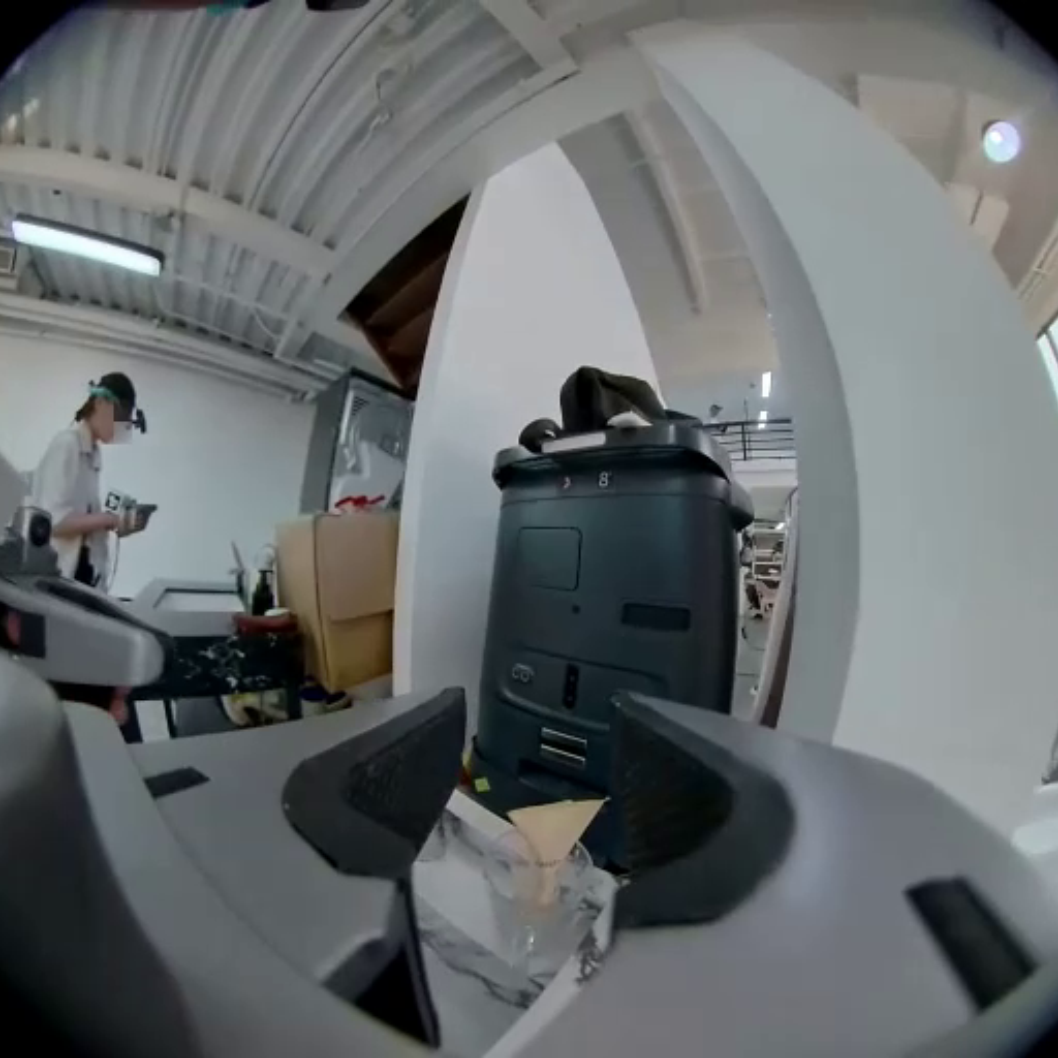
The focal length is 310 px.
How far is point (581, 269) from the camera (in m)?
1.469
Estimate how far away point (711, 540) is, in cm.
50.4
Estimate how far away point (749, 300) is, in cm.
395.5
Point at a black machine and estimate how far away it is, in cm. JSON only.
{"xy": [602, 600], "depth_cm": 55.2}
